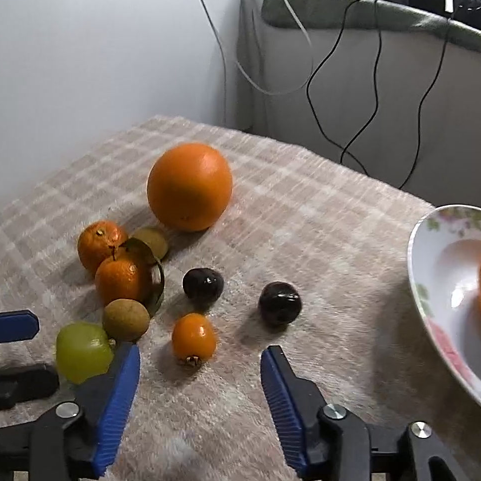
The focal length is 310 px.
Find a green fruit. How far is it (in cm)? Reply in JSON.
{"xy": [84, 353], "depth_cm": 14.8}
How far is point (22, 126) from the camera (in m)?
0.318
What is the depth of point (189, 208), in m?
0.211
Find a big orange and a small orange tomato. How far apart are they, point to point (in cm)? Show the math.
Big orange: at (190, 184), depth ≈ 20.4 cm
Small orange tomato: at (193, 333), depth ≈ 15.7 cm
Gap across the image ≈ 9.1 cm
Depth gap = 20.4 - 15.7 = 4.7 cm
Distance = √(gap across the image² + depth gap²) = √(9.1² + 4.7²) = 10.2 cm
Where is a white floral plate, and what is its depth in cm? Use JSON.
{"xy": [444, 238], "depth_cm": 16.8}
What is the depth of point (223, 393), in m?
0.152
